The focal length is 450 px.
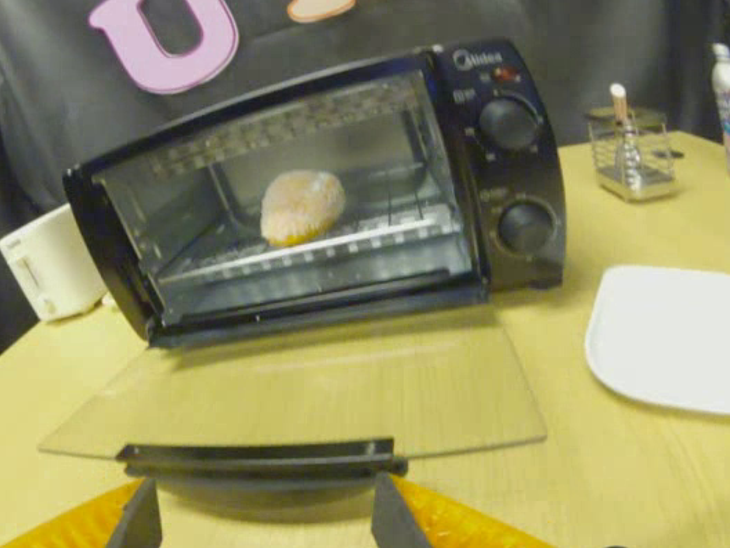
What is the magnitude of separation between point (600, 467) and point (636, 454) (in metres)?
0.02

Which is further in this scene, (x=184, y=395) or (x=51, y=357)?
(x=51, y=357)

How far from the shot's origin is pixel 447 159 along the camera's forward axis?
0.28 m

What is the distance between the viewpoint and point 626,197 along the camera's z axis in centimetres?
43.9

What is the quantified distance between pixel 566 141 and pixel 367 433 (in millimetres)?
715

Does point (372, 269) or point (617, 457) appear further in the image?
point (372, 269)

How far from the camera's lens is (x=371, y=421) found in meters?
0.24

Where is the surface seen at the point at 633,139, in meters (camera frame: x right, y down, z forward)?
(0.293, -0.165, 0.398)

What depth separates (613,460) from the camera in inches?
7.11

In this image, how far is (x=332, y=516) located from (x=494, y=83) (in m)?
0.28

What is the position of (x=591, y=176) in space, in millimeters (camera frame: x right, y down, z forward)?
(307, -151, 540)

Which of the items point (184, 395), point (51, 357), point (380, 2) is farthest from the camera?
point (380, 2)

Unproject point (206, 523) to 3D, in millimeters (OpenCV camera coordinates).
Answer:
(-76, 149, 191)

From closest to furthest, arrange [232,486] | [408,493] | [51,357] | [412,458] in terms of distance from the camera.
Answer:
[408,493]
[232,486]
[412,458]
[51,357]

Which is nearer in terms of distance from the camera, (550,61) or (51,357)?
(51,357)

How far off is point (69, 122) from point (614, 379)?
101.2 centimetres

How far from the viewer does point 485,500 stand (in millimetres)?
182

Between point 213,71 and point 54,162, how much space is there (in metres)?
0.43

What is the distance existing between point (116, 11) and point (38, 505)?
92.8cm

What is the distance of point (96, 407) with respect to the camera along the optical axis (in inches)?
12.20

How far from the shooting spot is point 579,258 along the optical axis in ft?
1.18

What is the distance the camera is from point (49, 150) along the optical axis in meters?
0.78

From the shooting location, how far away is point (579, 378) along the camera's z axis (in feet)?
0.78
